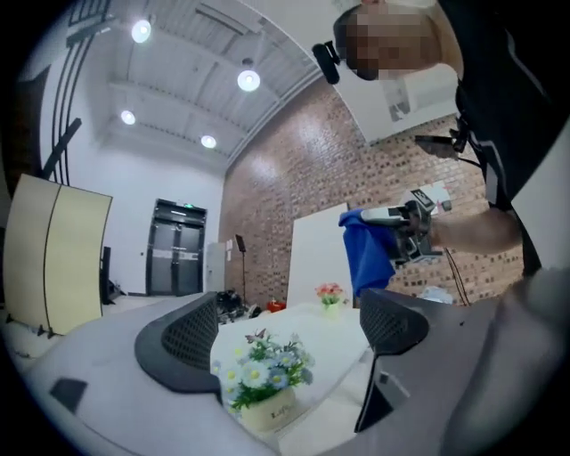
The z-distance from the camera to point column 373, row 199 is 1411 millimeters.
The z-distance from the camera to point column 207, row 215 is 4794 millimeters.
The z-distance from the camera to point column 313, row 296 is 1554 millimeters.
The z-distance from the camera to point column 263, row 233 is 2827 millimeters.
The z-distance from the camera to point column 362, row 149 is 1565 millimeters.
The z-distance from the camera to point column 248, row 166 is 3951 millimeters.
